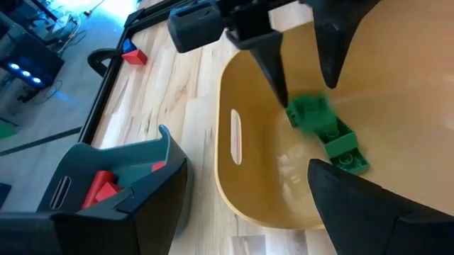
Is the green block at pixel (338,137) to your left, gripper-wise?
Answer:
No.
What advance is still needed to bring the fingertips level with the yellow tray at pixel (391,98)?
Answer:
17.2 cm from the fingertips.
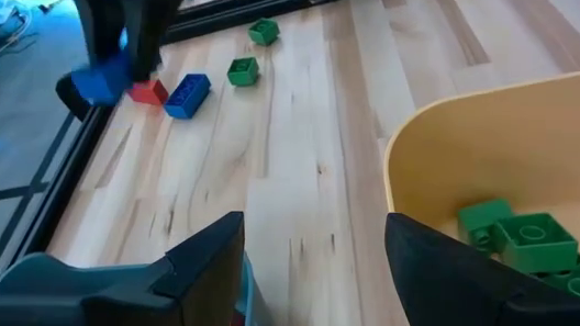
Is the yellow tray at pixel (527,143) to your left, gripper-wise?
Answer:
No.
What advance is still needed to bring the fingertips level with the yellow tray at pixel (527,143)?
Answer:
11.6 cm from the fingertips.
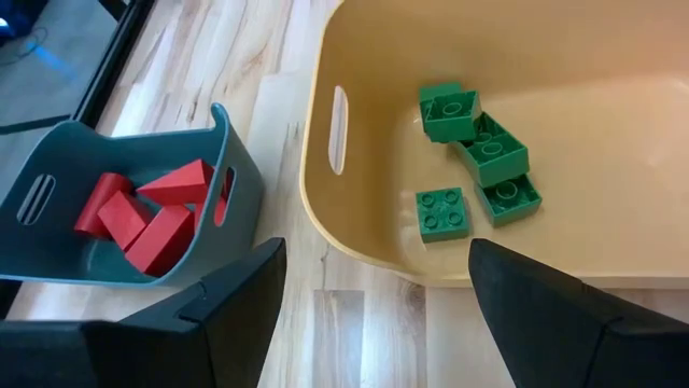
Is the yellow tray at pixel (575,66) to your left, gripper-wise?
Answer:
No.
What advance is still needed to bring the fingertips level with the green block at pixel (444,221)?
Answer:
12.5 cm from the fingertips.
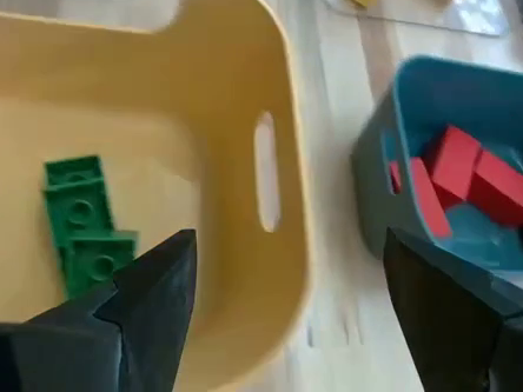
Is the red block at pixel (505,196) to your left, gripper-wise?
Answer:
No.
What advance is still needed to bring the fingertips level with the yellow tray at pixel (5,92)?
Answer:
15.3 cm from the fingertips.
